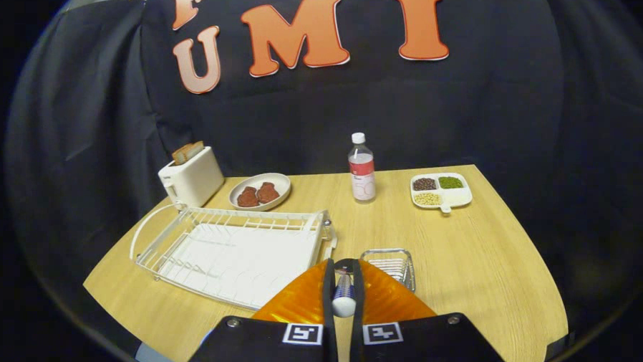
the translucent orange plastic plate at pixel (385,299) distance from the spot at (240,243)	45 cm
the translucent orange plastic plate at pixel (385,299) distance from viewpoint	9 cm
the white-handled spoon at pixel (344,305) → the spot at (414,327) length	4 cm
the white-handled spoon at pixel (344,305) distance to camera	10 cm
the spot at (500,294) to the spot at (167,78) dist	133 cm
measured depth of the spot at (240,259)	44 cm
measured distance the spot at (178,187) to the spot at (240,259)	33 cm
depth excess of the spot at (240,243) over the spot at (325,302)	39 cm
